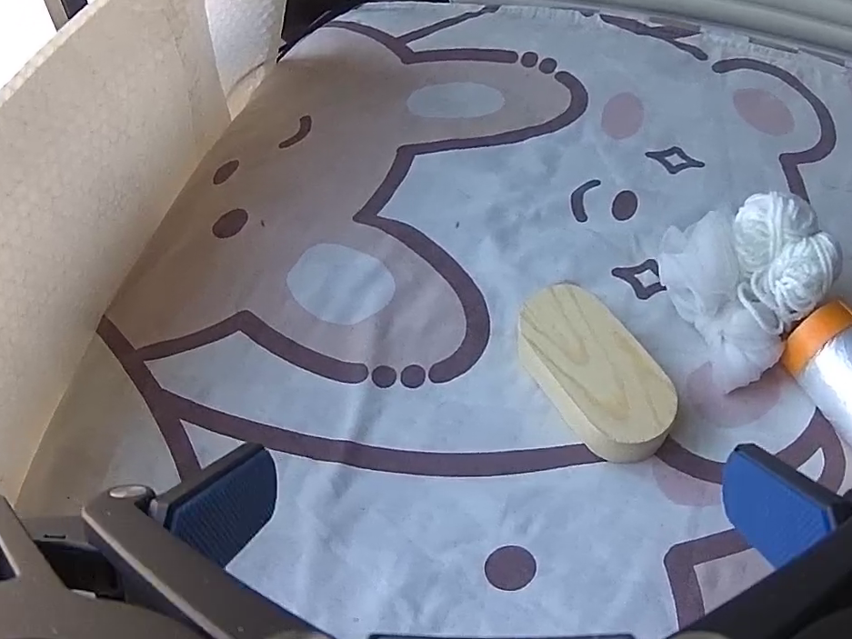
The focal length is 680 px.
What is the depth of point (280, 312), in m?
0.353
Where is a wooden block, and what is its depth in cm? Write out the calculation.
Position in the image: (596, 384)
Edges: (554, 407), (634, 337)
Size in pixels = √((634 - 554)² + (407 - 337)²) = 106 px
True size ≈ 4.9 cm
Depth = focal length · true size / size in pixels = 680 · 4.9 / 106 = 31.4 cm
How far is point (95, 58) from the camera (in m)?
0.304
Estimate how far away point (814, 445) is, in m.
0.299
